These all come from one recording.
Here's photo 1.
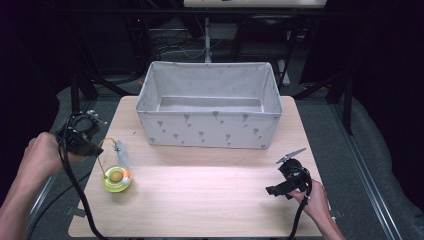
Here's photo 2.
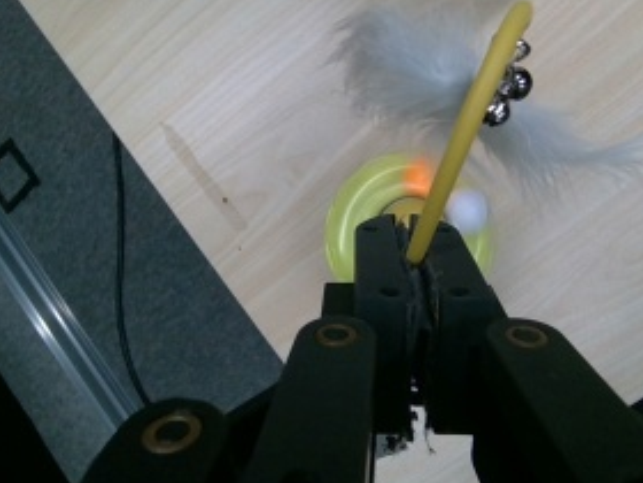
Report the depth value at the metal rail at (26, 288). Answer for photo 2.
114.1 centimetres
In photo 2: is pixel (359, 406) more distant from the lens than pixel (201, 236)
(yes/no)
no
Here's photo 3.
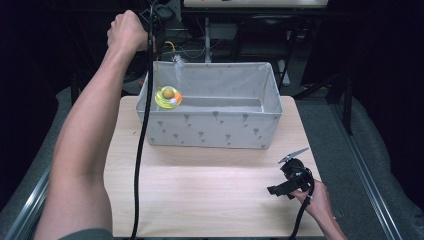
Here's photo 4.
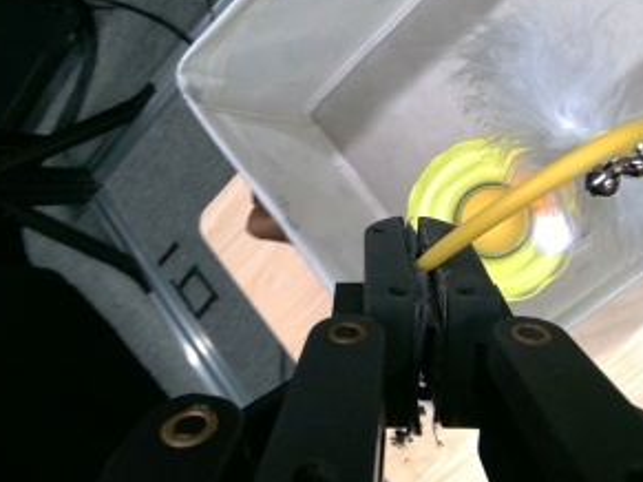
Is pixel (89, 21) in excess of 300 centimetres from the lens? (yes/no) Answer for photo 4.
no
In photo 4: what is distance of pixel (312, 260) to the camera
29.6 centimetres
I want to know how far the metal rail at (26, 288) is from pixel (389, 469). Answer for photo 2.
106.7 centimetres
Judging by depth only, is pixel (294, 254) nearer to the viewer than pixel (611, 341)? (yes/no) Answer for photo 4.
no
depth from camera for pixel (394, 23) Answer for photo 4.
44.3 centimetres
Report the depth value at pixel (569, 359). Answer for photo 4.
6.4 centimetres
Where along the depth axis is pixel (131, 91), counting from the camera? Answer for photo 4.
142.3 centimetres
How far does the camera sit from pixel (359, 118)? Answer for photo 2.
30.9 centimetres
